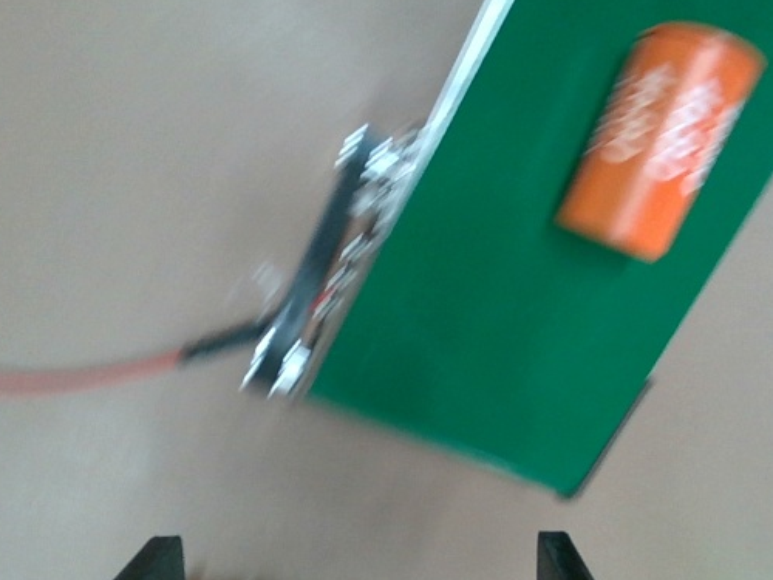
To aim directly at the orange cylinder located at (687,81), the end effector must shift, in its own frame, up.
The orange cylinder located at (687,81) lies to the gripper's right.
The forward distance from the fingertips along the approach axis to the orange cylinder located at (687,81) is 8.2 centimeters.
